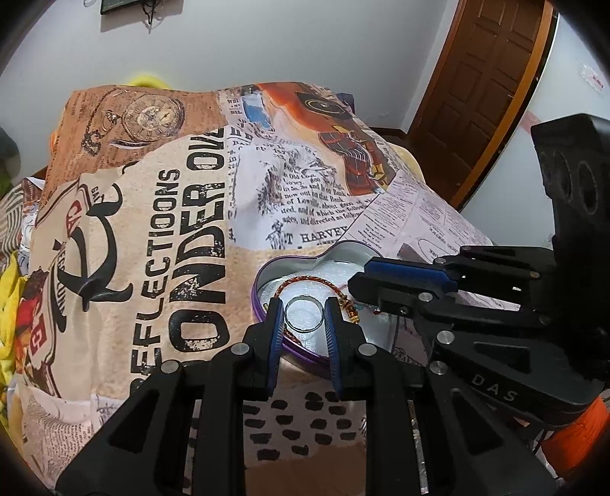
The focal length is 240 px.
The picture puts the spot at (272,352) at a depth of 8.1 centimetres.
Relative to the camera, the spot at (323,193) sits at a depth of 25.2 centimetres.
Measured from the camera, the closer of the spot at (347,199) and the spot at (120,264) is the spot at (120,264).
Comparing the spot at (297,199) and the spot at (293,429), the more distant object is the spot at (297,199).
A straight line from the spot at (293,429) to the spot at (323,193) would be 22.1 centimetres long.
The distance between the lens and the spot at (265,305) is 14.1 centimetres.
